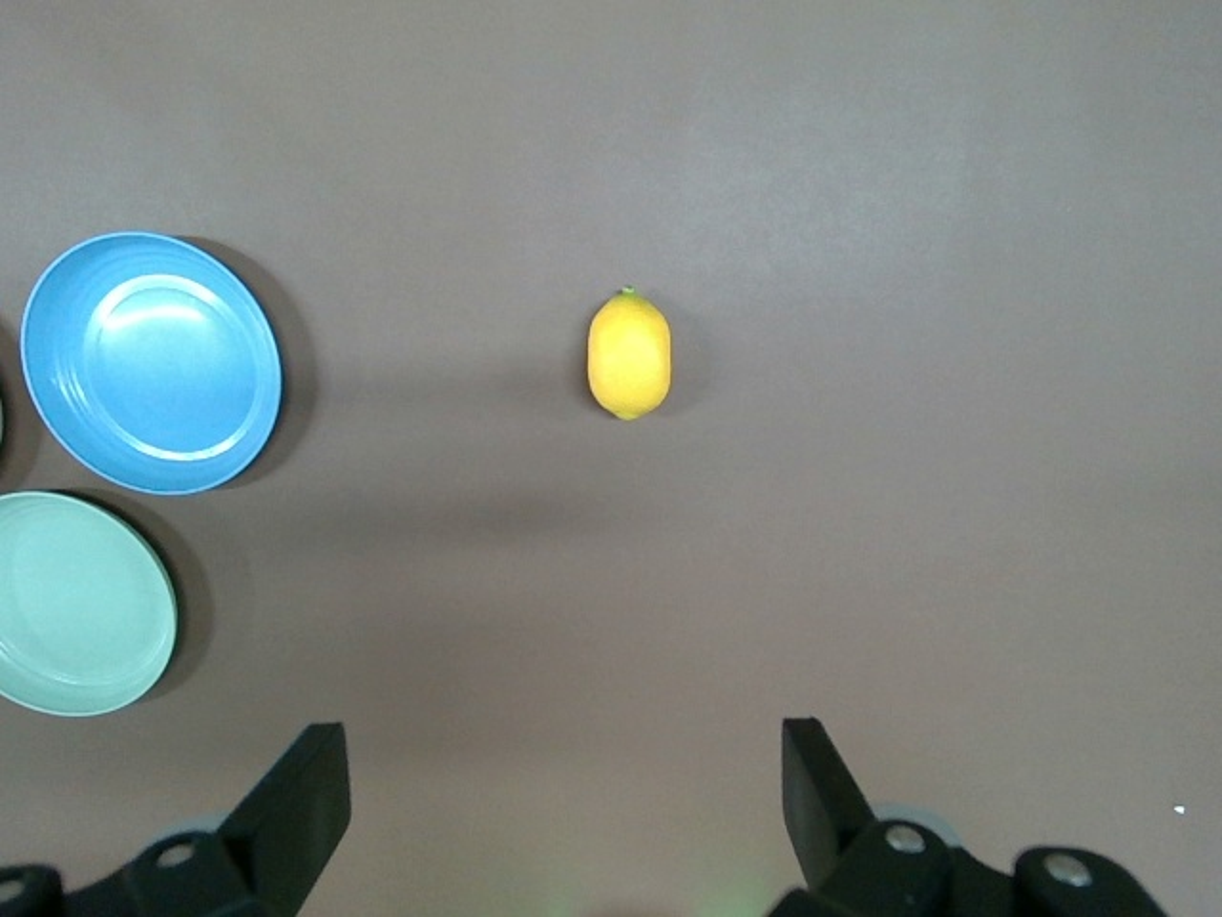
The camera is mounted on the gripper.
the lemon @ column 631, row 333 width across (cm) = 5.4
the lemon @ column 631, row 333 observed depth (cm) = 49.2
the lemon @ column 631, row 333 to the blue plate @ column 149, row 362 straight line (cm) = 37.6
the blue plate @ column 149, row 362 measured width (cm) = 19.8
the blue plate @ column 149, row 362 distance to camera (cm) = 56.5
